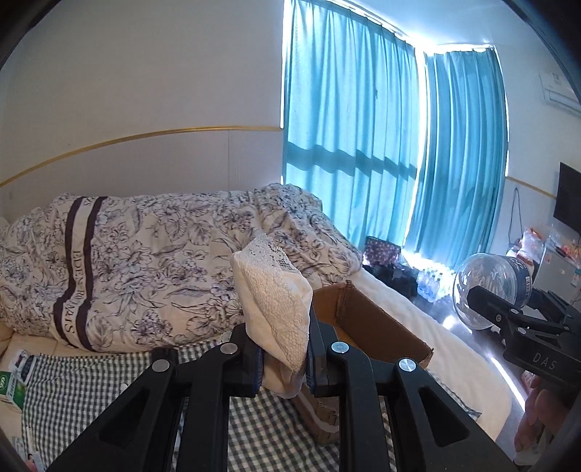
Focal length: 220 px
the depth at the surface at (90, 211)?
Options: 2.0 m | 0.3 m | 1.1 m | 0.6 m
0.6 m
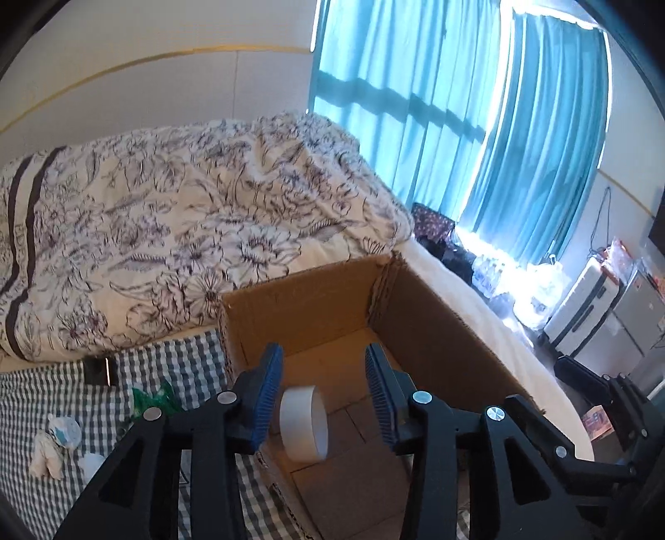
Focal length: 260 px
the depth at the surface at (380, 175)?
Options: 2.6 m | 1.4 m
1.4 m
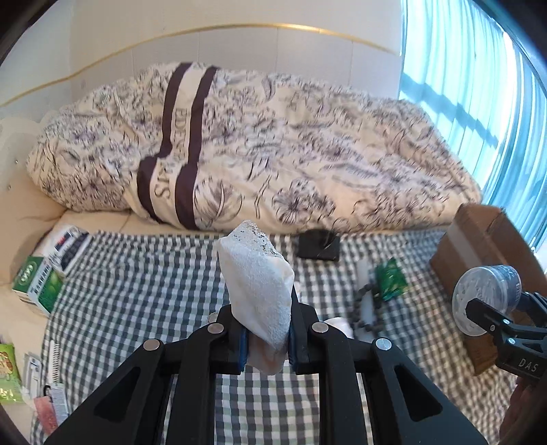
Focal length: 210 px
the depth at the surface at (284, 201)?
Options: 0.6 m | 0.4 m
0.4 m
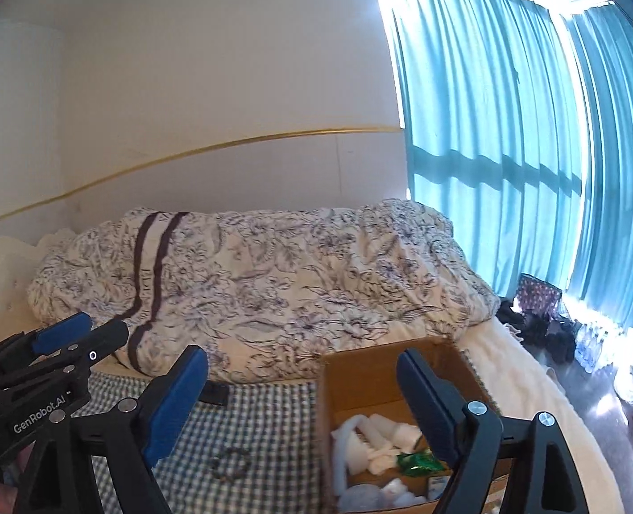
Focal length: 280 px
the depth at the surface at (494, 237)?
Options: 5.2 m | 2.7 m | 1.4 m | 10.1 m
1.4 m
